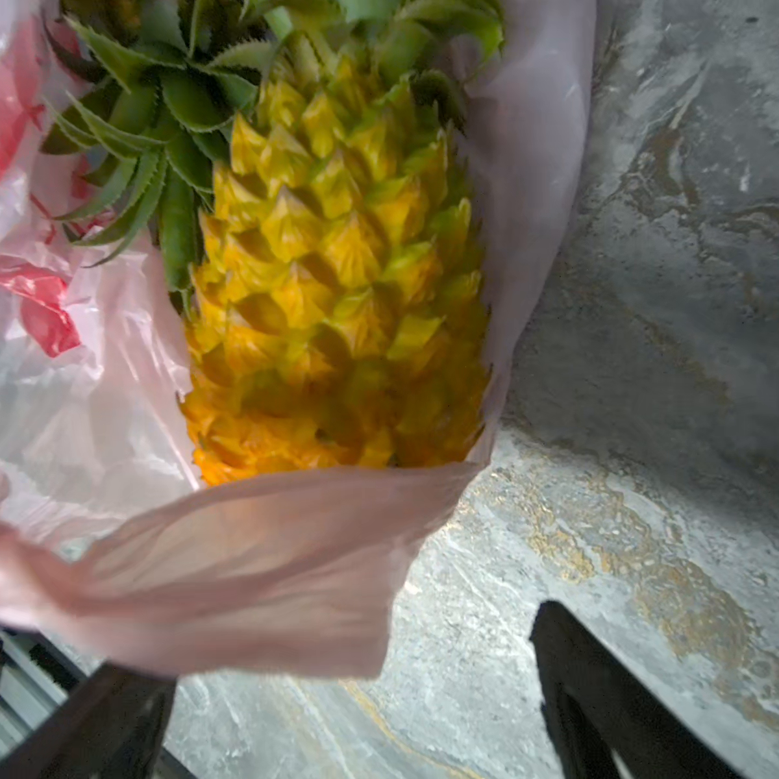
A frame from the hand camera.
The sideways and vertical offset from the gripper's axis to the pineapple seen at [337, 315] is 0.007 m left and 0.055 m up.
The remaining forward travel before the fingers are even with the pineapple seen at [337, 315] is 0.036 m.
